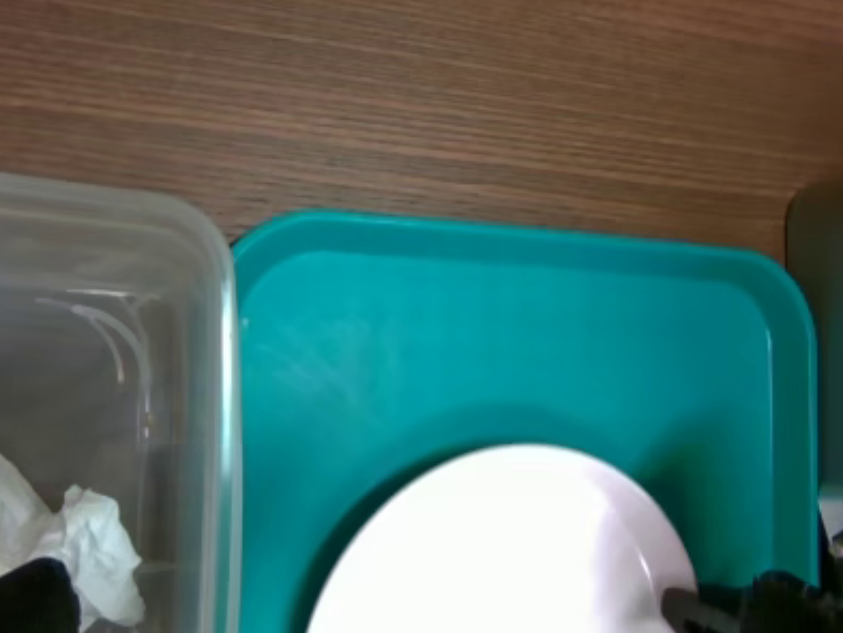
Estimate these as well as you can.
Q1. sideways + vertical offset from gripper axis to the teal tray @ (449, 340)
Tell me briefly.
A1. Shift 1.7 cm to the right and 5.8 cm down.

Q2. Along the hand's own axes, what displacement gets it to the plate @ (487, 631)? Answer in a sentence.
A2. To touch the plate, the robot must shift its gripper 3.4 cm to the right, 17.0 cm down and 14.8 cm forward.

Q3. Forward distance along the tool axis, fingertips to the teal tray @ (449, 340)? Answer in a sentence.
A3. Along the gripper's pointing direction, the teal tray lies ahead of the fingertips by 20.7 cm.

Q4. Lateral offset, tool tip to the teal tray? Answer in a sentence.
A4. With respect to the gripper tips, the lateral displacement of the teal tray is 1.7 cm to the right.

